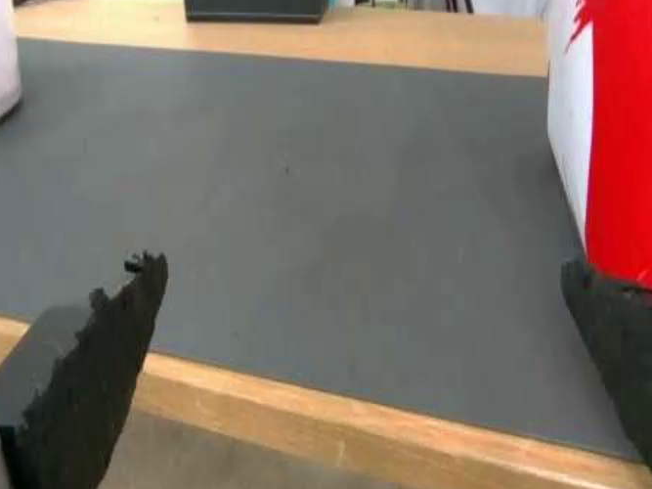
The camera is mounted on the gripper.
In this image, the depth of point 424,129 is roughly 42.8 cm.
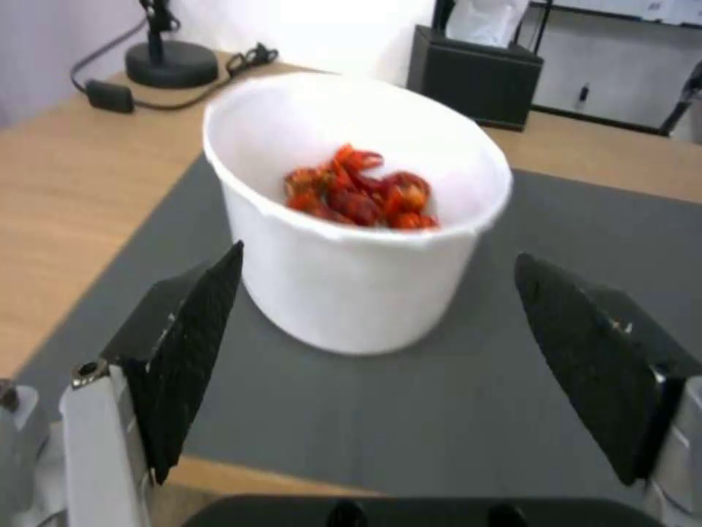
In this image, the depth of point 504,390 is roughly 25.4 cm.
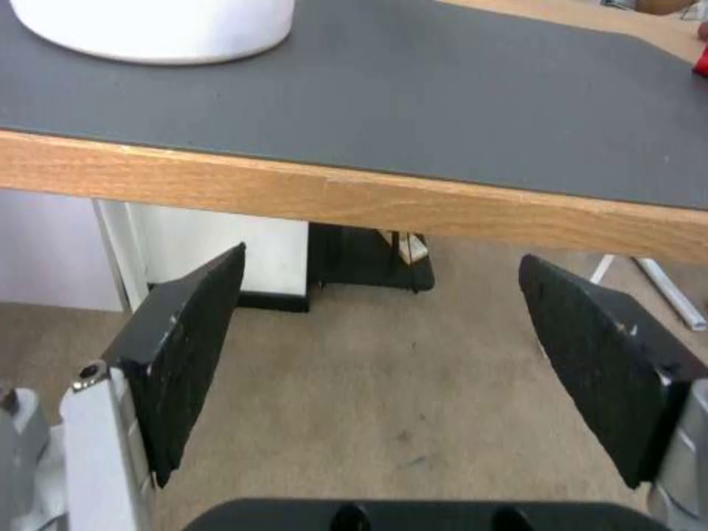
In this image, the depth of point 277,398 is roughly 95.0 cm.
